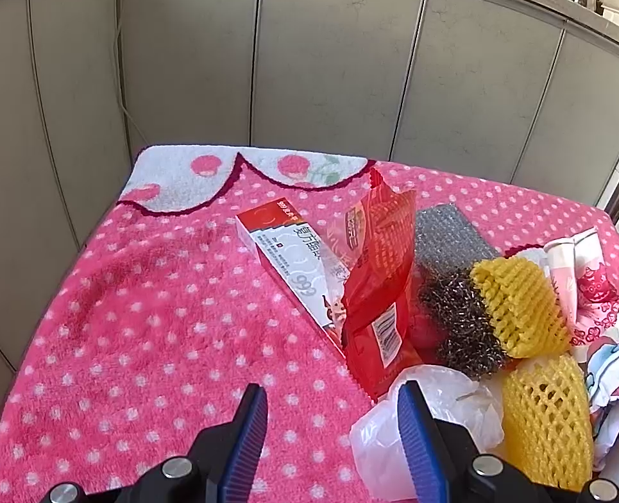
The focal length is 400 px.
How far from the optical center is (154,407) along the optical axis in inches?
7.17

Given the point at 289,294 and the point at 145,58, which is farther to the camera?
the point at 145,58

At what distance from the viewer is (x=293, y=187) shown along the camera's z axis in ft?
1.12

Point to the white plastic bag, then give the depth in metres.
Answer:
[389, 449], 0.137 metres

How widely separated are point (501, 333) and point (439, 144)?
976mm

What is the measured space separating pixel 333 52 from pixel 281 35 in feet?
0.44

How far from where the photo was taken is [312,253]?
248mm

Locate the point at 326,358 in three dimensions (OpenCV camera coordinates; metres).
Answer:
(0.009, 0.060, 0.218)

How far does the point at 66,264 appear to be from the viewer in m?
0.80

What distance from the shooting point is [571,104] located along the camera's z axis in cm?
91.2

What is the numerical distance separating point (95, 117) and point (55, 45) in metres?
0.26

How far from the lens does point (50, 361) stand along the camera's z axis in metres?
0.19

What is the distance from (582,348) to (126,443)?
10.49 inches

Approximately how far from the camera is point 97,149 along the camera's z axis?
893 millimetres

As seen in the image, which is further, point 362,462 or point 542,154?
point 542,154

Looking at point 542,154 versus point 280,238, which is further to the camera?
point 542,154

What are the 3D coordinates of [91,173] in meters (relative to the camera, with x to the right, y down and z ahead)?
(-0.548, -0.208, 0.879)

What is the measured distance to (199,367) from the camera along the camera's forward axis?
204 millimetres
